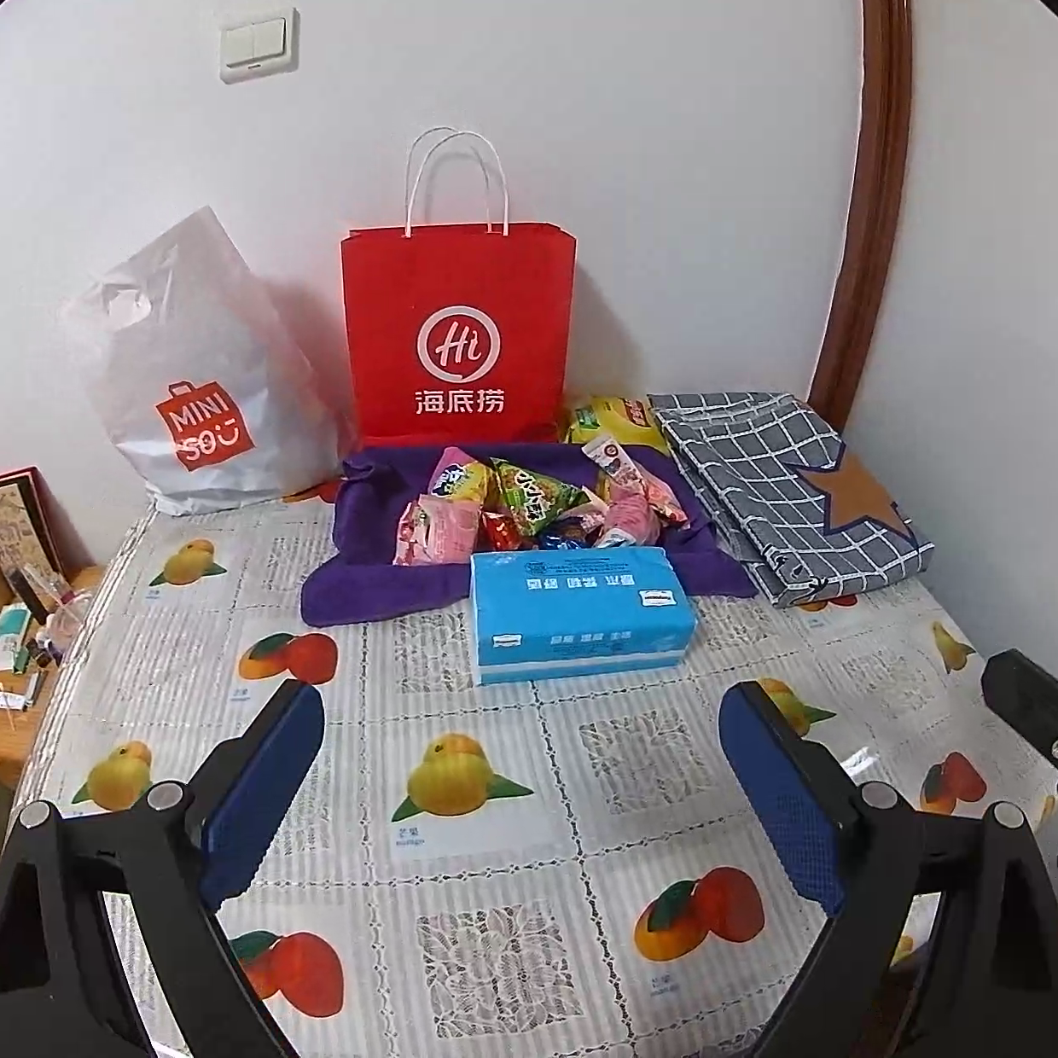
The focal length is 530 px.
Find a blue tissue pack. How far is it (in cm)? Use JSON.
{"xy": [552, 613], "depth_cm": 35.0}
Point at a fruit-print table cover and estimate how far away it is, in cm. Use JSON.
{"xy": [595, 894], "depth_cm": 24.8}
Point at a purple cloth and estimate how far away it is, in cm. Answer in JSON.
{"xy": [357, 586], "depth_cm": 40.0}
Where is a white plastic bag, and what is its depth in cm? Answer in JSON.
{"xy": [191, 370], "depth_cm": 40.5}
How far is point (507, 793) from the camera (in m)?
0.30
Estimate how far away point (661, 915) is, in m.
0.24
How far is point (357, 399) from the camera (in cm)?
52.6
